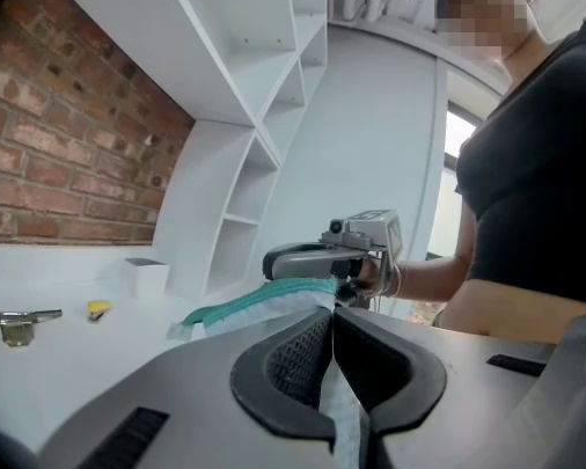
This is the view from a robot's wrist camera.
Question: Please tell me whether the spot at pixel (455, 93) or the spot at pixel (275, 259) is farther from the camera.
Answer: the spot at pixel (455, 93)

Question: What's the camera depth reading for the spot at pixel (439, 177)? Roughly is fine.
Answer: 75 cm

Question: Can you measure the spot at pixel (319, 365) to the spot at pixel (214, 171)? Roughly is fine.
Answer: 50 cm

Question: what is distance of the spot at pixel (328, 195) to the camera
Roughly is fine.
Answer: 86 cm

Question: How far does the camera sit from the spot at pixel (240, 126)? Roughly is fine.
Answer: 45 cm

